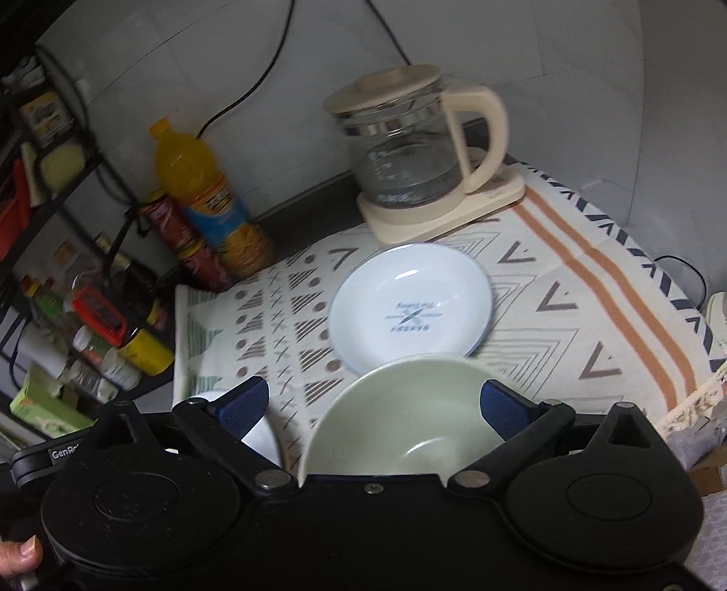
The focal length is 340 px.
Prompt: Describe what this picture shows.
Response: A black gripper is over a counter with a patterned cloth, a pale green bowl, a white plate and a glass kettle, with bottles and a crowded rack on the left.

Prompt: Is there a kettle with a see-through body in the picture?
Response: Yes, there is a kettle with a clear body near the wall.

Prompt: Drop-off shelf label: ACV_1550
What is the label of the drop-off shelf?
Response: The drop-off shelf label is ACV_1550.

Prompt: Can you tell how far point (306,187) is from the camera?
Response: Looks like 53 centimeters.

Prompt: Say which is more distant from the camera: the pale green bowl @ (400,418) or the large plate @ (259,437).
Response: The more distant is the large plate.

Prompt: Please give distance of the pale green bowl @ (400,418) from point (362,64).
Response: About 47 centimeters apart.

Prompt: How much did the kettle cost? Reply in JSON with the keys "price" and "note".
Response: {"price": null, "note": "The price can't be told from the photo."}

